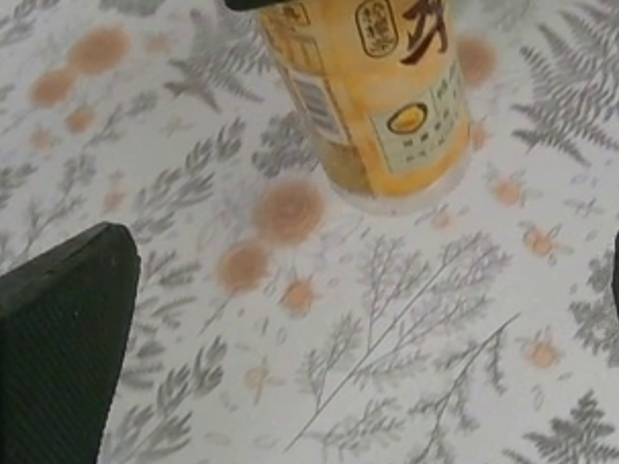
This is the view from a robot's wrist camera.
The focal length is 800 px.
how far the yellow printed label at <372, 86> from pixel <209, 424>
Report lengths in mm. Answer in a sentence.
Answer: Between the yellow printed label at <372, 86> and pixel <209, 424>, the distance is 241 mm.
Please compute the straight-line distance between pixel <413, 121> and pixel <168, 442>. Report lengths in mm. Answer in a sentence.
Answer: The real-world distance between pixel <413, 121> and pixel <168, 442> is approximately 239 mm.
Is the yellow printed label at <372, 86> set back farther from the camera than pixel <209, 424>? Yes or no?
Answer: no
